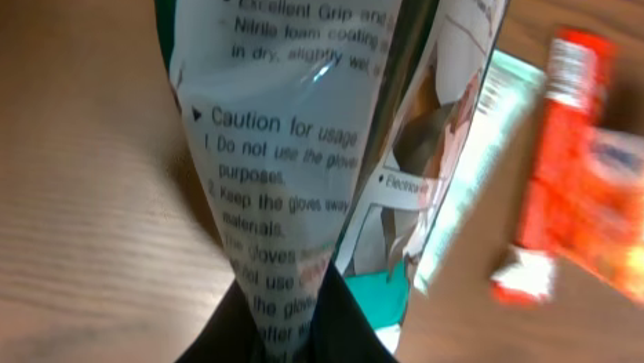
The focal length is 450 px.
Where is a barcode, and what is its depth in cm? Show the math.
Location: (571, 61)
Endpoints: (565, 103), (574, 44)
Apparent span = sqrt((574 - 565)^2 + (103 - 44)^2) = 60 px
Real span: about 3.3 cm
Distance from the camera = focal length * real span / apparent span = 450 * 3.3 / 60 = 24.8 cm
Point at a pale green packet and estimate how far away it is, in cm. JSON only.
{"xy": [513, 84], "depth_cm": 24.6}
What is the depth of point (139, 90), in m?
0.233
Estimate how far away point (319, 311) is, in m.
0.068
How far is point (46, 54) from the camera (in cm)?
22.8
